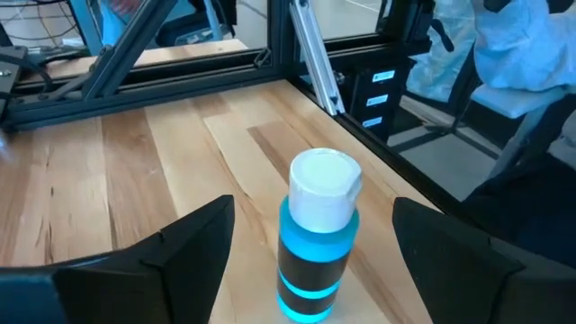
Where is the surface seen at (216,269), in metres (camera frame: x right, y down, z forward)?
(-0.022, 0.032, 0.088)

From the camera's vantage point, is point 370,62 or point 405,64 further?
point 405,64

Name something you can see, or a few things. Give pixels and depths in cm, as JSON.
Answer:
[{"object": "small blue paint bottle", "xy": [314, 236], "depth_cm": 11.3}]

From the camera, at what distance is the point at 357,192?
0.107 m

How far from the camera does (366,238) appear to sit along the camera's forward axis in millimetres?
204

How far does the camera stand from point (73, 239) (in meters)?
0.194

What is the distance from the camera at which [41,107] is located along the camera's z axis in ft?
0.931

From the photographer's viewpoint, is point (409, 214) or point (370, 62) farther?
point (370, 62)

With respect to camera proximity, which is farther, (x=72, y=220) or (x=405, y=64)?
(x=405, y=64)

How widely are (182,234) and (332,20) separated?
3.878 m

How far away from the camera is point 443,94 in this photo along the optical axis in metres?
1.955

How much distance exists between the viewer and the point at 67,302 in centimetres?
3.6

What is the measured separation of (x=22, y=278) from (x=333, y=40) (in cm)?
49.7

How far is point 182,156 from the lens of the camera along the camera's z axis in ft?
0.870

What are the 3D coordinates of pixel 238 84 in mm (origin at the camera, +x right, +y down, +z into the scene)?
(-66, -102, 370)

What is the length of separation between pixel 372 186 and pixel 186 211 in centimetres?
14.9

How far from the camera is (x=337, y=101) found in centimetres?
33.9

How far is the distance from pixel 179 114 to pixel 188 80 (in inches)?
1.94
